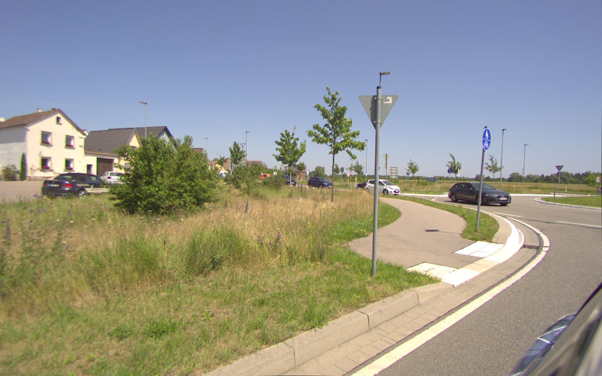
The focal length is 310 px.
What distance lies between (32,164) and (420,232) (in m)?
40.0

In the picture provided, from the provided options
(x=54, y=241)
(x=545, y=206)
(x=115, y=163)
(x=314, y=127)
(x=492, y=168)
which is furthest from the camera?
(x=492, y=168)

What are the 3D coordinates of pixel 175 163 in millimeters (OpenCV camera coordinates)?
(-3703, -619, 9465)

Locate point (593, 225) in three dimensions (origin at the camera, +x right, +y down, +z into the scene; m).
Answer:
(10.01, 1.35, 10.51)

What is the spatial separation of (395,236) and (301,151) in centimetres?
2139

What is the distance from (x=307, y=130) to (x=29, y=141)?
33.2 metres

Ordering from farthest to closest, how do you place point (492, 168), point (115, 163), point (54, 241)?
point (492, 168) > point (115, 163) > point (54, 241)

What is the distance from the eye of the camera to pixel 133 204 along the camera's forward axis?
9.58 meters

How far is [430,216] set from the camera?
12.9 metres

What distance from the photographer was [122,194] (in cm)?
928

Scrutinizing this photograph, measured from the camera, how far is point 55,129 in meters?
35.7

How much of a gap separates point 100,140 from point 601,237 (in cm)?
5899

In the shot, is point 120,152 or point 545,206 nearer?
point 120,152

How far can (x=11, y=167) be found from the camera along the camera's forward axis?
3376 centimetres

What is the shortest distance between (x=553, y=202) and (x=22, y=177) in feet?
154

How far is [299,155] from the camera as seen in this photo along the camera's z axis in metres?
29.4

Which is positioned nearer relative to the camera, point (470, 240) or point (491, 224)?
point (470, 240)

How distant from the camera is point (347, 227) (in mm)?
9124

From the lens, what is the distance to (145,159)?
9326 mm

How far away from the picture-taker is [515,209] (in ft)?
53.2

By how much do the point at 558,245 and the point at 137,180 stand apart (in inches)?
445

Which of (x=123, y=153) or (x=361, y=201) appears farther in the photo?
(x=361, y=201)

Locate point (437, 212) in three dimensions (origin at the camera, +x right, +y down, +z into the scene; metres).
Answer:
(6.65, 1.27, 14.76)
